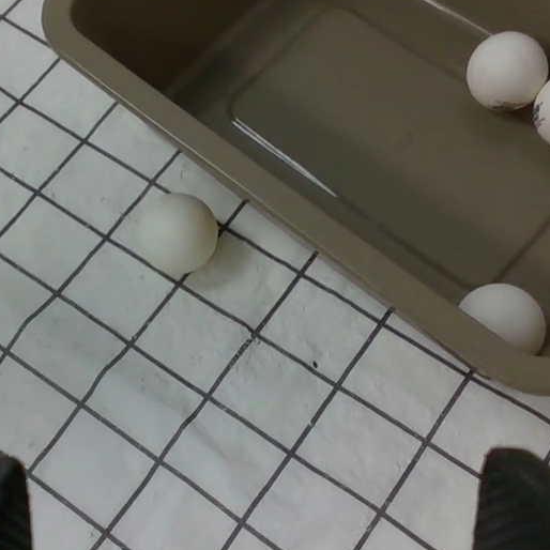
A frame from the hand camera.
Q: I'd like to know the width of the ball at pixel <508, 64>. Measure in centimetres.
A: That'd be about 4.0 cm.
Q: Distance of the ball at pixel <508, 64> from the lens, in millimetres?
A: The camera is 490 mm from the ball at pixel <508, 64>.
